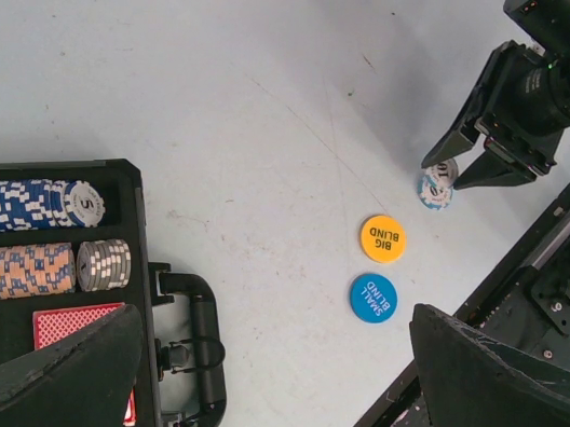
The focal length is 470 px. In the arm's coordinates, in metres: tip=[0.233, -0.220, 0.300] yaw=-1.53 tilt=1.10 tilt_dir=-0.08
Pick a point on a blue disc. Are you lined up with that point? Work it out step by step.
Blue disc: at (374, 297)
Spot straight below the gripper: (207, 340)
Error right in the picture ≈ 0.168 m
Error up in the picture ≈ 0.044 m
Picture right, in the arm's axes = (cos(yaw), sin(yaw)) = (cos(-1.53), sin(-1.53)) = (0.041, -0.999)
Picture up, in the arm's axes = (-sin(yaw), cos(yaw)) = (0.999, 0.041)
Move = error right × picture right + error up × picture up = 0.168 × (0.041, -0.999) + 0.044 × (0.999, 0.041) = (0.051, -0.166) m
Goal = tip + move = (0.233, -0.220) + (0.051, -0.166) = (0.284, -0.386) m
Length of the move = √(0.051² + (-0.166)²) = 0.174 m
Lined up (within 0.02 m)? 0.174 ≥ 0.02, so no
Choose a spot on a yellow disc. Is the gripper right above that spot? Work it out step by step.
Yellow disc: at (383, 239)
Spot straight below the gripper: (207, 340)
Error right in the picture ≈ 0.180 m
Error up in the picture ≈ 0.105 m
Picture right, in the arm's axes = (cos(yaw), sin(yaw)) = (cos(-1.53), sin(-1.53)) = (0.041, -0.999)
Picture up, in the arm's axes = (-sin(yaw), cos(yaw)) = (0.999, 0.041)
Move = error right × picture right + error up × picture up = 0.180 × (0.041, -0.999) + 0.105 × (0.999, 0.041) = (0.112, -0.176) m
Goal = tip + move = (0.233, -0.220) + (0.112, -0.176) = (0.345, -0.396) m
Length of the move = √(0.112² + (-0.176)²) = 0.209 m
Lined up (within 0.02 m)? 0.209 ≥ 0.02, so no
